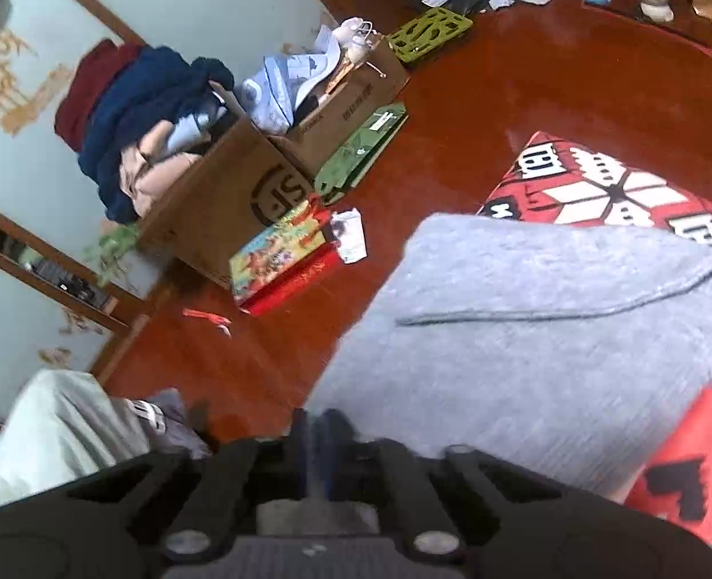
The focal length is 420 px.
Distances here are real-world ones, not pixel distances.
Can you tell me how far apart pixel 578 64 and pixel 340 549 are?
1449 mm

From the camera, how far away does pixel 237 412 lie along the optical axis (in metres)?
1.035

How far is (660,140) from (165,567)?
1.188 metres

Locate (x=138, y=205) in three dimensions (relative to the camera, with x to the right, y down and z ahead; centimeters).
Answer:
(-57.0, -23.2, 102.1)

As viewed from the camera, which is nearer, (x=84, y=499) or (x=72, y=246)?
(x=84, y=499)

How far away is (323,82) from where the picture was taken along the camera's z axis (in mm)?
1174

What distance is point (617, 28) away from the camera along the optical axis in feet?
3.514

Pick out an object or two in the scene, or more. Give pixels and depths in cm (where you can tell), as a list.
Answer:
- colourful gift bag [284, 268]: 106.1 cm
- grey sweatshirt [529, 342]
- mat [614, 194]: 28.3 cm

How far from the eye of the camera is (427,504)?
0.066 metres

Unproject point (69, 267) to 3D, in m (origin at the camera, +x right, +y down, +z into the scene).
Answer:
(-1.006, -0.096, 1.270)

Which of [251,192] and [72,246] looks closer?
[251,192]

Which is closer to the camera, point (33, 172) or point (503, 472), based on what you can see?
point (503, 472)

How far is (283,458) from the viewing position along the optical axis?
91 millimetres

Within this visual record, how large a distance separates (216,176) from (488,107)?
0.792 metres

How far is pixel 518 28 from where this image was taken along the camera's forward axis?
1288mm

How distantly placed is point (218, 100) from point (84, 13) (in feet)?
2.022

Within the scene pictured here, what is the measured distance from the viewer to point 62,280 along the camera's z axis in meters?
1.278

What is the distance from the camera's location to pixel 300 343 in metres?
1.040
